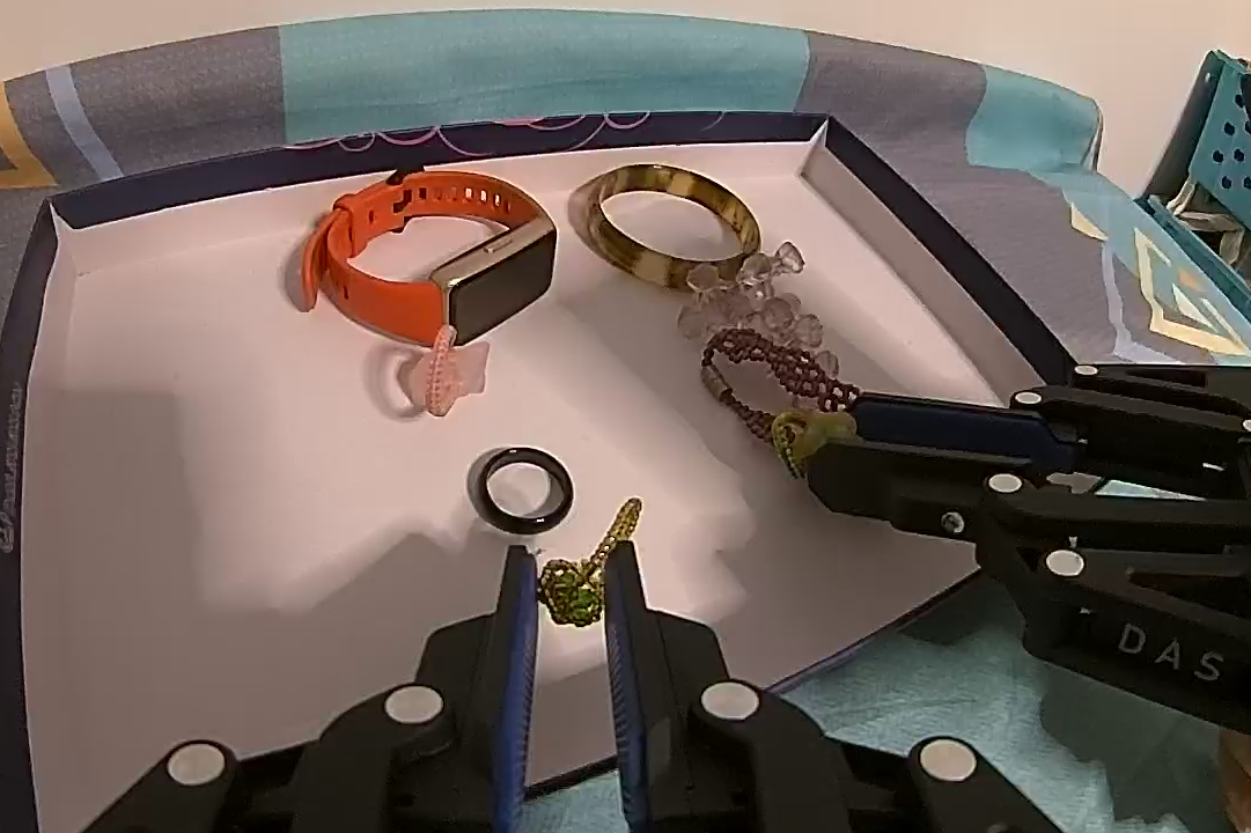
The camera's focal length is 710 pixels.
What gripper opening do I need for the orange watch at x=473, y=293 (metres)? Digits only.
0.070
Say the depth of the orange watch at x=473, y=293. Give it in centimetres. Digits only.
18.2
